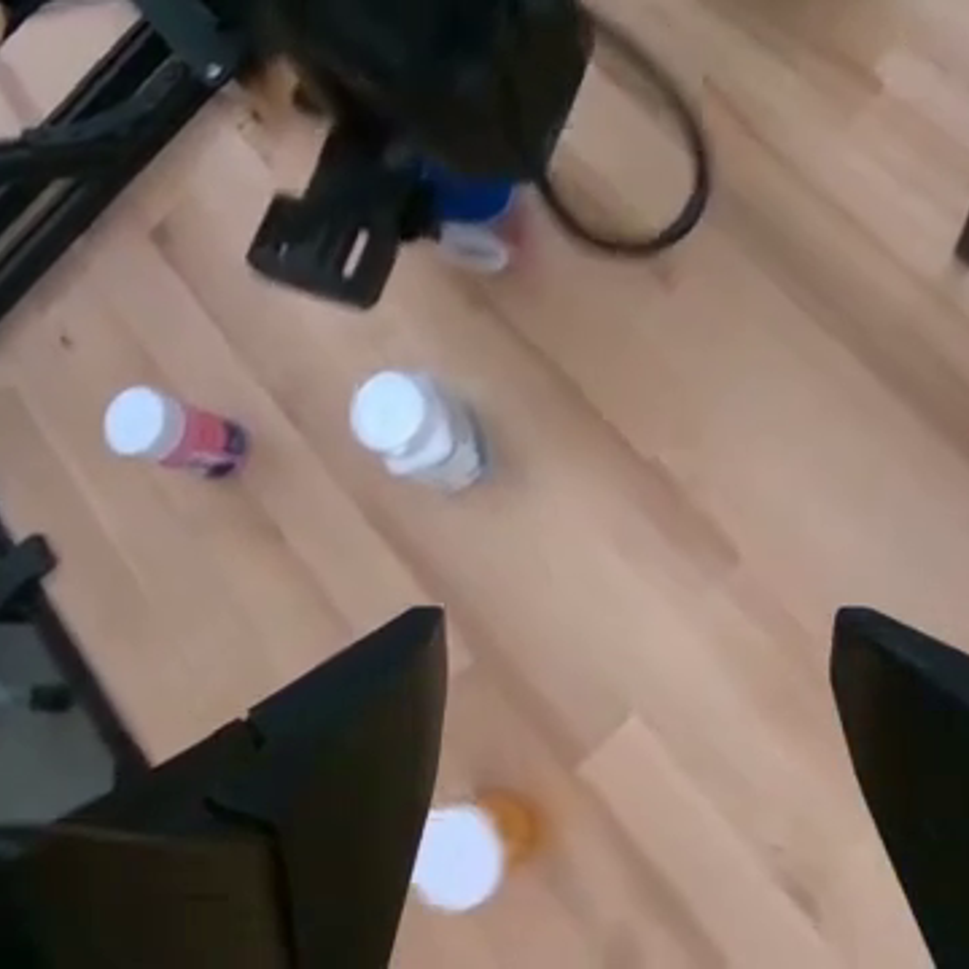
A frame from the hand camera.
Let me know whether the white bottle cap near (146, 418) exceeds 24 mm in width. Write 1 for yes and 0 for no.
1
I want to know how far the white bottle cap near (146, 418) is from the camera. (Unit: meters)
0.464 m
